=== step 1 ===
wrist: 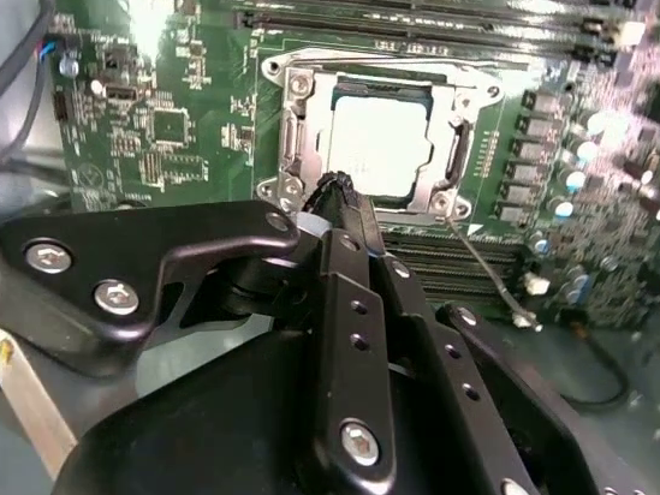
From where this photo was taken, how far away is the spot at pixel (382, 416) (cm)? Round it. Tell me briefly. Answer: Its depth is about 7 cm.
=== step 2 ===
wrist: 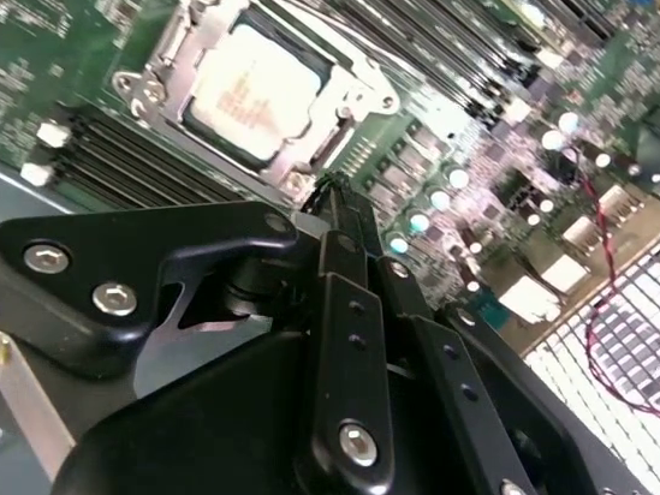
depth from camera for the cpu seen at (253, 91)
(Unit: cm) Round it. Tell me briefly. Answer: About 19 cm.
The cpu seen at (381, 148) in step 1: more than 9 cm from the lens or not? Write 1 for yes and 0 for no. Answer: 1
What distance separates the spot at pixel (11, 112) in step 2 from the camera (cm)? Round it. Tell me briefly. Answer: I'd estimate 20 cm.
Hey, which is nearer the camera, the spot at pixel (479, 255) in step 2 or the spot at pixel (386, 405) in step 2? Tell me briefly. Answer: Looks like the spot at pixel (386, 405) in step 2.
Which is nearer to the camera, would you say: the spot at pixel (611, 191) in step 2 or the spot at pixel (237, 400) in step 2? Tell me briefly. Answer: The spot at pixel (237, 400) in step 2, I think.
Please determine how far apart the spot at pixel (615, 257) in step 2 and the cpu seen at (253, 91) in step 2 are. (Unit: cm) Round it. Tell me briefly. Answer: I'd say 17 cm.
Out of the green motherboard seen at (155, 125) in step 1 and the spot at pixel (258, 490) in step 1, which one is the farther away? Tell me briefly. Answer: The green motherboard seen at (155, 125) in step 1 is the farther one.
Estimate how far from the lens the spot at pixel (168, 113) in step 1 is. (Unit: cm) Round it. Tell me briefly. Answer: Around 21 cm.
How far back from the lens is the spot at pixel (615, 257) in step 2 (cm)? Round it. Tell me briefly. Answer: 21 cm, roughly.
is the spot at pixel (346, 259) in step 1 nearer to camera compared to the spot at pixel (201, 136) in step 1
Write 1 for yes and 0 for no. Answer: 1
